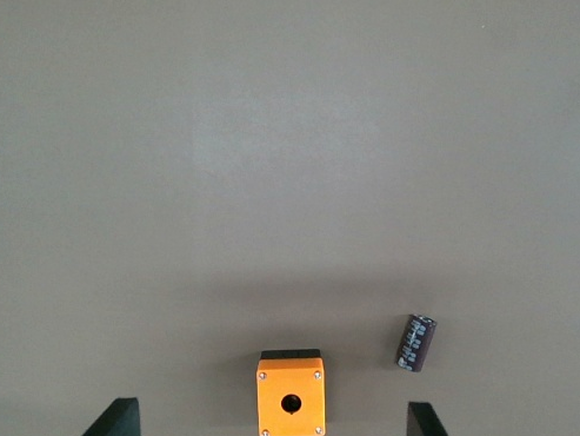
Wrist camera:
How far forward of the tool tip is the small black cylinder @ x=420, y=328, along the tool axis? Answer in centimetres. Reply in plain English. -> The small black cylinder @ x=420, y=328: 35.1 cm.
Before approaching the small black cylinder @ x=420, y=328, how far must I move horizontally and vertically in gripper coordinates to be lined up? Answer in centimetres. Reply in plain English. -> The alignment correction needed for the small black cylinder @ x=420, y=328 in the tool frame is 14.4 cm to the right and 7.5 cm down.
